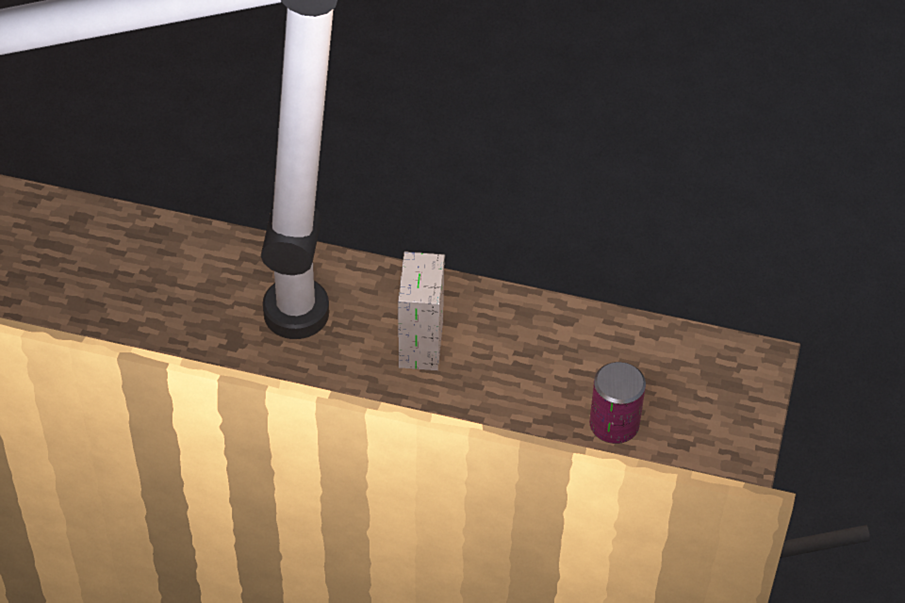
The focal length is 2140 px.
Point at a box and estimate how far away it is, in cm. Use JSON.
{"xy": [420, 311], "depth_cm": 309.6}
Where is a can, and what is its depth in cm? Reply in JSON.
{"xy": [617, 402], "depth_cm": 304.7}
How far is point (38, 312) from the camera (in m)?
3.263
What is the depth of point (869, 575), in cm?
371.6
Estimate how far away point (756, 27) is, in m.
4.534
